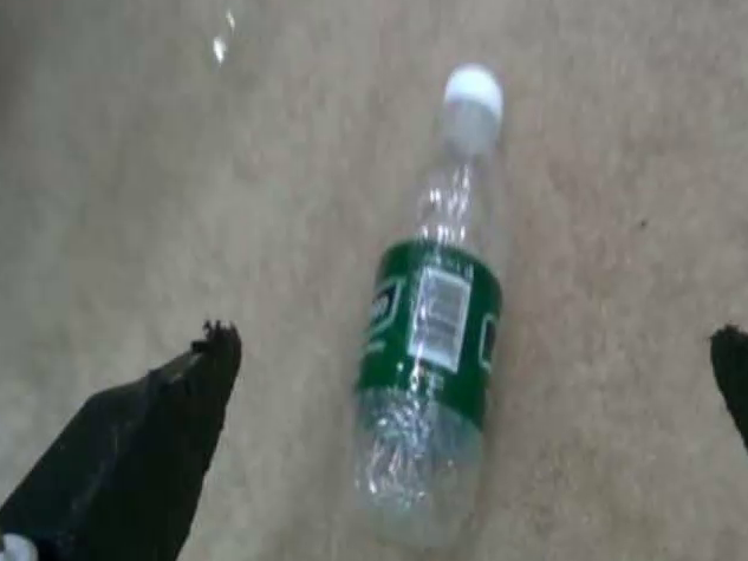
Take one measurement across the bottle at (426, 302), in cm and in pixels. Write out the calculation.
Real size ≈ 5.5 cm
Edges: (374, 296), (498, 312)
Apparent size = √((498 − 374)² + (312 − 296)²) = 125 px
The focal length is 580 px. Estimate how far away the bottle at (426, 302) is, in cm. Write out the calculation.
Distance from the camera = focal length × real size / apparent size = 580 × 5.5 / 125 = 25.5 cm
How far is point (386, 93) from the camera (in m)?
0.354
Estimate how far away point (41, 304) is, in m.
0.353
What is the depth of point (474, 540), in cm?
28.2
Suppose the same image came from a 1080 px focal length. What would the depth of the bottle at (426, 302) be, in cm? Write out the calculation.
Distance from the camera = focal length × real size / apparent size = 1080 × 5.5 / 125 = 47.5 cm
